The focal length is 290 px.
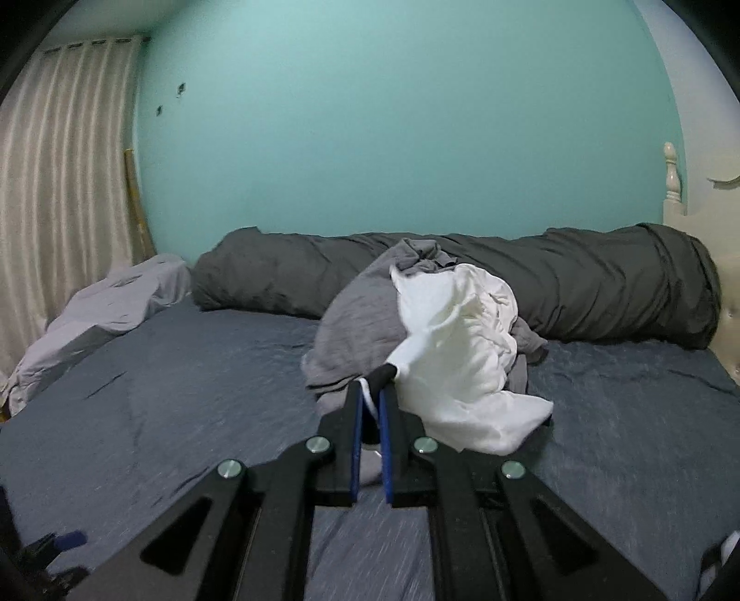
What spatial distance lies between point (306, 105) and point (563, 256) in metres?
0.99

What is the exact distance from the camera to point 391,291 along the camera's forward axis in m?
0.58

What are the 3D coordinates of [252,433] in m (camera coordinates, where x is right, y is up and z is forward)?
(-0.214, -0.212, 0.454)

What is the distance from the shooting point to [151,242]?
4.826 feet

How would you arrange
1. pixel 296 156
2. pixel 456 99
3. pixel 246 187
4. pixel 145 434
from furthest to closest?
pixel 246 187
pixel 296 156
pixel 456 99
pixel 145 434

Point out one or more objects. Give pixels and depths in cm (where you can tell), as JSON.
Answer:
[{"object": "bedpost", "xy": [673, 171]}, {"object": "light grey sheet", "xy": [102, 305]}, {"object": "dark grey rolled duvet", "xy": [578, 278], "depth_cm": 54.6}]

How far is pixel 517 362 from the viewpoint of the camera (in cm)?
51.1

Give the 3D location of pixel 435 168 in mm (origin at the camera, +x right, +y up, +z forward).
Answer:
(203, 466, 802)

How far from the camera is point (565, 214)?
0.69 metres

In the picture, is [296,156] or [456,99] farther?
[296,156]

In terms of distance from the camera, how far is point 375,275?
0.68 m

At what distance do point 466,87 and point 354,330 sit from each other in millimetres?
807

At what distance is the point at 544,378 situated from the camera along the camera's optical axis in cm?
49.9

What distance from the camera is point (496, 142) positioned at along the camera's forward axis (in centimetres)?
68.7

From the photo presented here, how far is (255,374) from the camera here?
0.61m

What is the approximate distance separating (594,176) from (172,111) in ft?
6.61

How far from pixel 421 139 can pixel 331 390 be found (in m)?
0.78

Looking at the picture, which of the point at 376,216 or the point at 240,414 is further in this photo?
the point at 376,216
